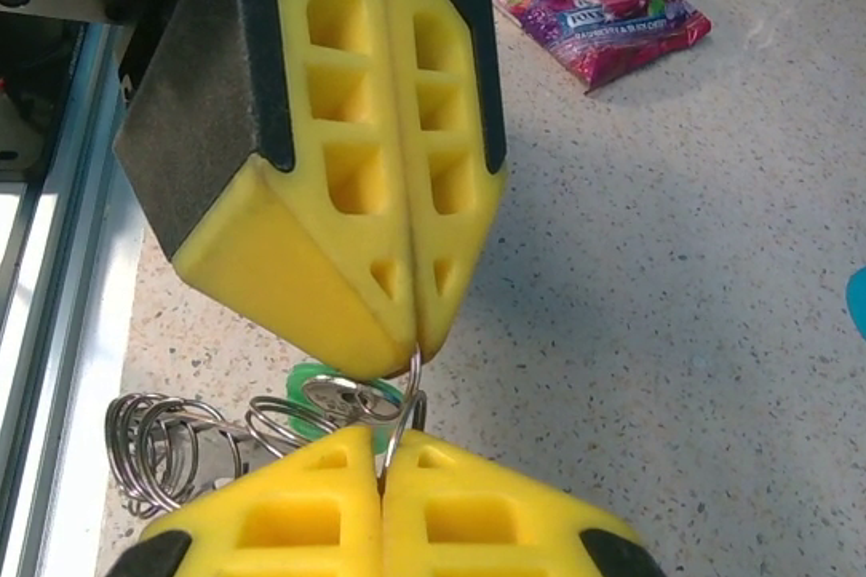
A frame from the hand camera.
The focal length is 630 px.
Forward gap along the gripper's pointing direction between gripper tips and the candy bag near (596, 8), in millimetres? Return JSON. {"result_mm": 385}
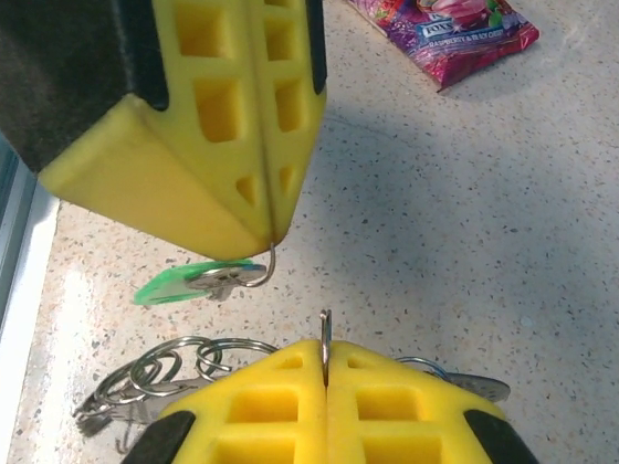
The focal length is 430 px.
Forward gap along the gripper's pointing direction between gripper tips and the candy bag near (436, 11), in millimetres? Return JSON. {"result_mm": 335}
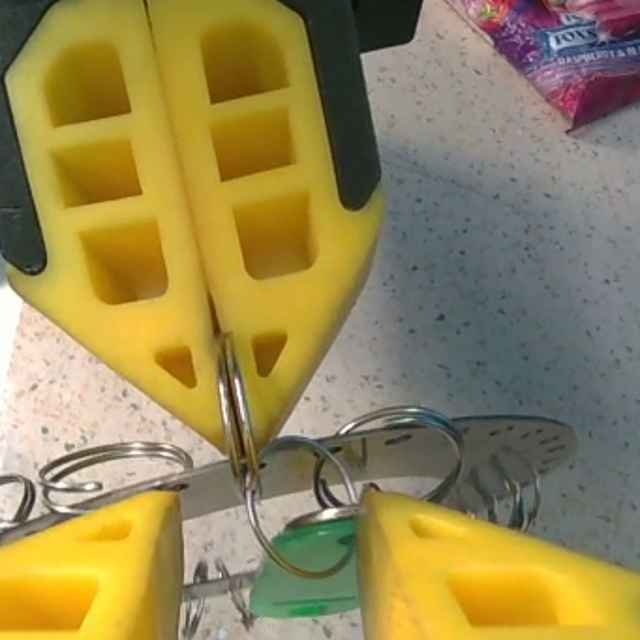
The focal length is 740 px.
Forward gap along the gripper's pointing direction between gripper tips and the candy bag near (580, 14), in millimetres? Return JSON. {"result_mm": 361}
